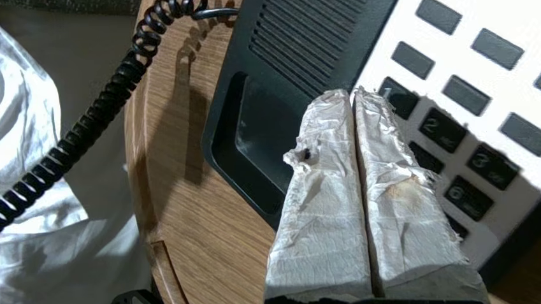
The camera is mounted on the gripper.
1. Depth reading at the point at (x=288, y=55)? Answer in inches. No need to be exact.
Approximately 7 in.
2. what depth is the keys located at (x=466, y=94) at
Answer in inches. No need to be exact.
5 in.
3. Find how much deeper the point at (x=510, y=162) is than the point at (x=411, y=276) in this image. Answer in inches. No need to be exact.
Depth difference is 2 in.
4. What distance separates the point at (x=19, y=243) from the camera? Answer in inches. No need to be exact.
About 23 in.
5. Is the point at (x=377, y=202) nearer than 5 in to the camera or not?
yes
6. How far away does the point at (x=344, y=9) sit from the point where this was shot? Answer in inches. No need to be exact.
Looks like 6 in.
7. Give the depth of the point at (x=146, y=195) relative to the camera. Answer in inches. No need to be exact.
Looks like 13 in.
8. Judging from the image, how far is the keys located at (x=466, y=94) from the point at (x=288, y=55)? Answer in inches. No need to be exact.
Somewhere around 3 in.
